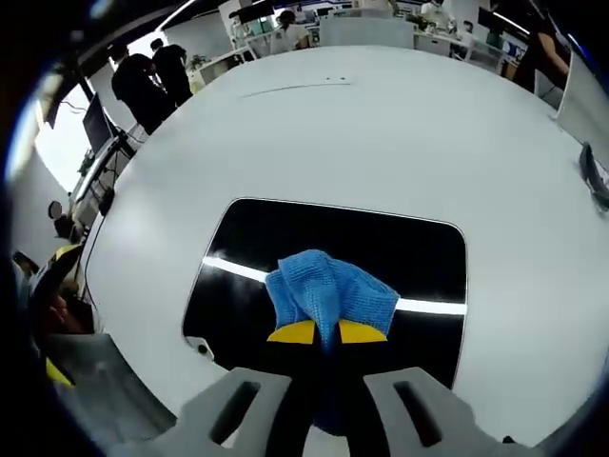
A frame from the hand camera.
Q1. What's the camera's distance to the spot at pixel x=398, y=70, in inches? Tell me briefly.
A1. The spot at pixel x=398, y=70 appears at a camera distance of 14.5 inches.

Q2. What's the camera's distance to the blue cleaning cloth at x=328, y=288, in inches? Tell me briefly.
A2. The blue cleaning cloth at x=328, y=288 appears at a camera distance of 4.3 inches.

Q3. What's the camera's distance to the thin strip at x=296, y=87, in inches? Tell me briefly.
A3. The thin strip at x=296, y=87 appears at a camera distance of 14.2 inches.

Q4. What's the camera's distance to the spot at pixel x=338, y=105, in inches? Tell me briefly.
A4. The spot at pixel x=338, y=105 appears at a camera distance of 11.2 inches.

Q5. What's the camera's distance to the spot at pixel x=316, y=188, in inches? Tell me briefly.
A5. The spot at pixel x=316, y=188 appears at a camera distance of 7.9 inches.

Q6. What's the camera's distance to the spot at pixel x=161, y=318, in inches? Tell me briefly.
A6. The spot at pixel x=161, y=318 appears at a camera distance of 6.2 inches.

